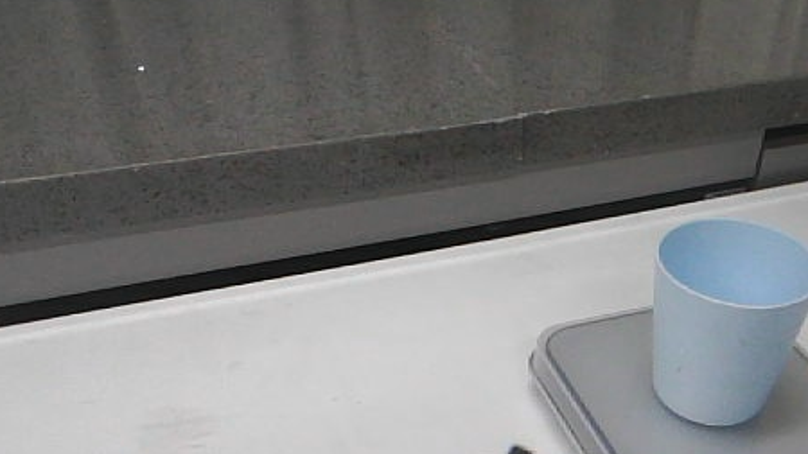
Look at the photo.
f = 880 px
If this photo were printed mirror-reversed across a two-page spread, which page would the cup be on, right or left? left
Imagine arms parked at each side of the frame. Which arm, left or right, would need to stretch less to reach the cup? right
